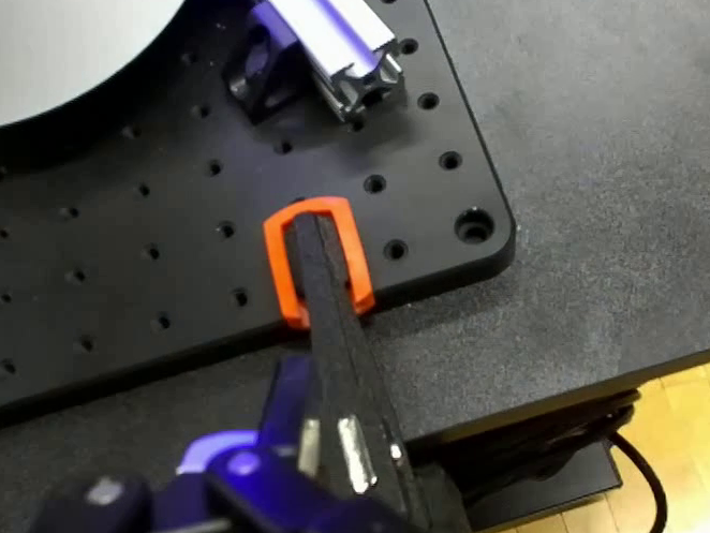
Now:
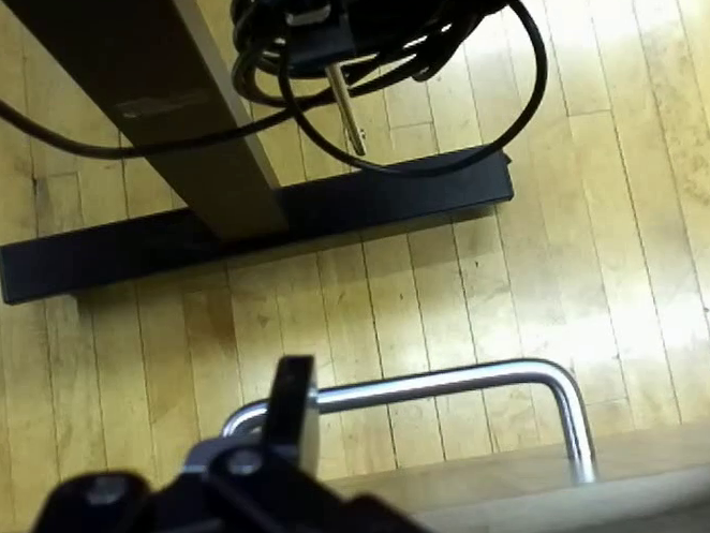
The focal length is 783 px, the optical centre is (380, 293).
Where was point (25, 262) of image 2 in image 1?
out of view
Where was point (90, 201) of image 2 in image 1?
hidden
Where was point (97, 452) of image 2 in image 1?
out of view
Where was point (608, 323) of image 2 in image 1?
out of view
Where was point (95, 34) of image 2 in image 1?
hidden
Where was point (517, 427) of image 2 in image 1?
out of view
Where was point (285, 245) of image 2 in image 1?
out of view
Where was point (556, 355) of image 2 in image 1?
out of view
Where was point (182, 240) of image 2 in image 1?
out of view
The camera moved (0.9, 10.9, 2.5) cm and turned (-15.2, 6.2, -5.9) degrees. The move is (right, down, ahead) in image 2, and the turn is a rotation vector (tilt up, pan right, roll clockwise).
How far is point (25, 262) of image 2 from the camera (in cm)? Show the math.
Same point in image 1: out of view, so can't triangulate
Depth ≈ 91.7 cm
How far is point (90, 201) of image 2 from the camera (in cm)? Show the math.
Same point in image 1: hidden, so can't triangulate
Depth ≈ 101.1 cm
